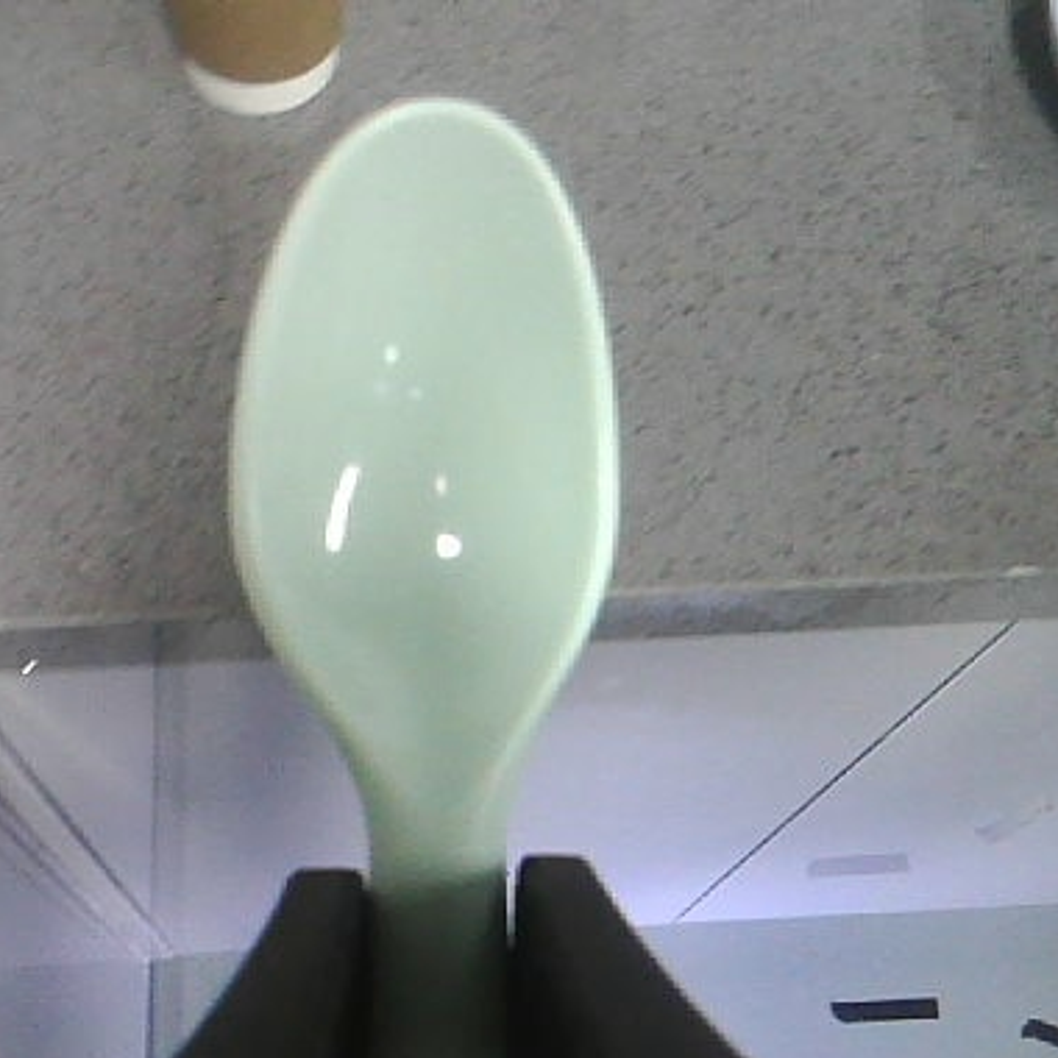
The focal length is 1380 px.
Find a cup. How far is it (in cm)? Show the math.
Position in the image: (260, 57)
Edges: (182, 57), (335, 57)
Size in pixels = 335 − 182 = 153 px
Physical size ≈ 5.8 cm
Distance from the camera = focal length × physical size / size in pixels = 1380 × 5.8 / 153 = 52.3 cm
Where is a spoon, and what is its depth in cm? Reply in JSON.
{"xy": [427, 405], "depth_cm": 13.9}
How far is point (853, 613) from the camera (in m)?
0.454
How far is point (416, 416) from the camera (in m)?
0.139
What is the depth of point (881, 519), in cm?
45.9
